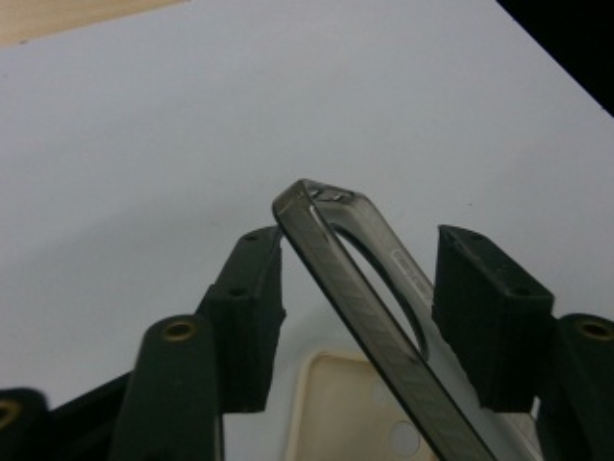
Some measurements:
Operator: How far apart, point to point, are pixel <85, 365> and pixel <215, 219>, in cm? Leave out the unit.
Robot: 9.9
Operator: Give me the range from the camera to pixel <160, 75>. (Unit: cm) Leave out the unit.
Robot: 28.3
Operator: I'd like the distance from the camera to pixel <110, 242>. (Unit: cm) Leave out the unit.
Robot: 22.8
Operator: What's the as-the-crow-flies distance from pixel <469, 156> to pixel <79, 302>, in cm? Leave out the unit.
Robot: 27.5
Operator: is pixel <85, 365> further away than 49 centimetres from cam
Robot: No
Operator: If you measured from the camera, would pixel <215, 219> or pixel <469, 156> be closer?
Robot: pixel <215, 219>
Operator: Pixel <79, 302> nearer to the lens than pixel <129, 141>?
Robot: Yes
